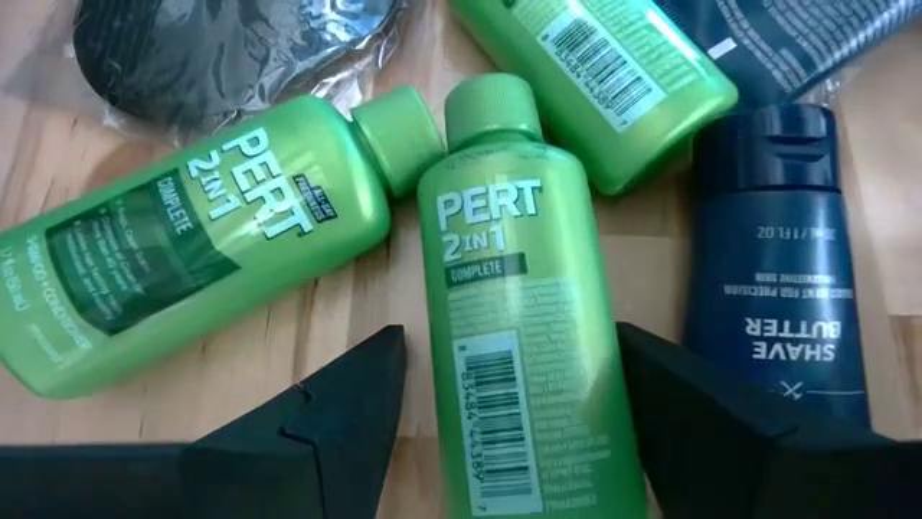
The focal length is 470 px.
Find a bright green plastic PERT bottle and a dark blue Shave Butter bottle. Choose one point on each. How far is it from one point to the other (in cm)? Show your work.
Bright green plastic PERT bottle: at (526, 332), depth: about 8.8 cm
Dark blue Shave Butter bottle: at (772, 274), depth: about 9.4 cm
Difference in the image plane: about 5.2 cm
Depth difference = 9.4 - 8.8 = 0.6 cm
Total distance = sqrt(difference in the image plane^2 + depth difference^2) = sqrt(5.2^2 + 0.6^2) = 5.2 cm
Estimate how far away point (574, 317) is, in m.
0.089
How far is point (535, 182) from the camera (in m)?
0.097
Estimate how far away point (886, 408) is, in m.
0.107
